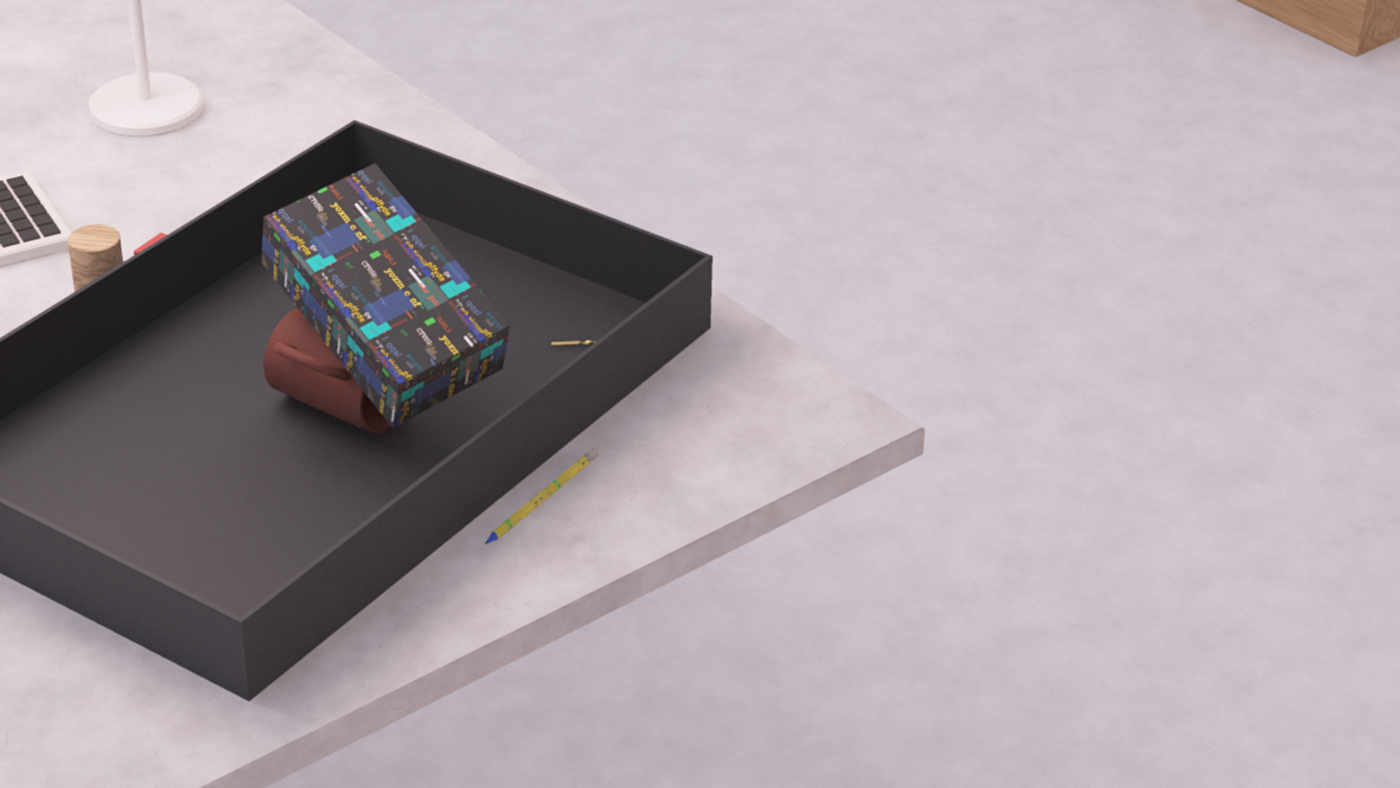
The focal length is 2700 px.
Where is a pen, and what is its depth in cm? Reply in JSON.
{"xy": [543, 495], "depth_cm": 215.5}
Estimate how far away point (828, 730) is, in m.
2.903
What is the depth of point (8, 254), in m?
2.418
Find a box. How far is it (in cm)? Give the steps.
Location: (384, 294)
Endpoints: (308, 196), (462, 390)
Size in pixels = √((462 − 308)² + (390 − 196)²) = 248 px
True size ≈ 20.1 cm
Depth = focal length × true size / size in pixels = 2700 × 20.1 / 248 = 218.8 cm
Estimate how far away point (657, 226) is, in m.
3.735
